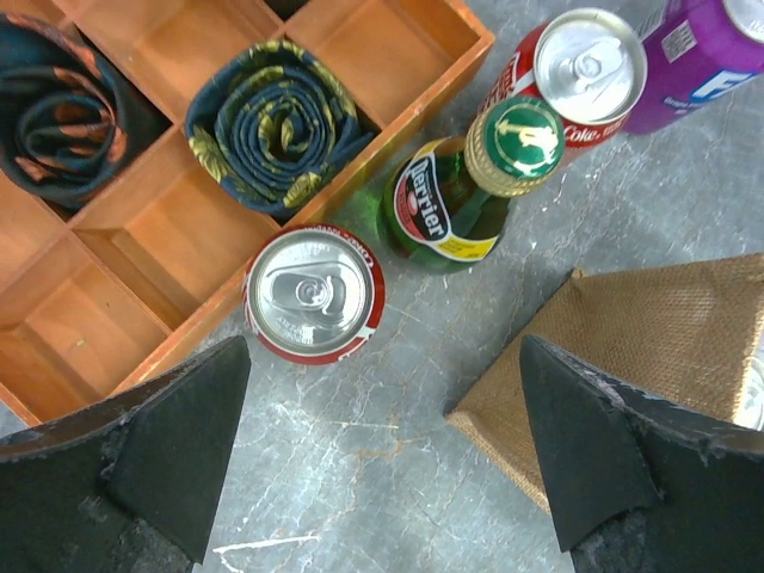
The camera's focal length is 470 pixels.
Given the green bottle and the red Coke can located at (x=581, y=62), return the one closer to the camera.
the green bottle
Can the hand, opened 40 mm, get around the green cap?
yes
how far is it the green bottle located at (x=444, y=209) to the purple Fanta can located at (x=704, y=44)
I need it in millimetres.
173 mm
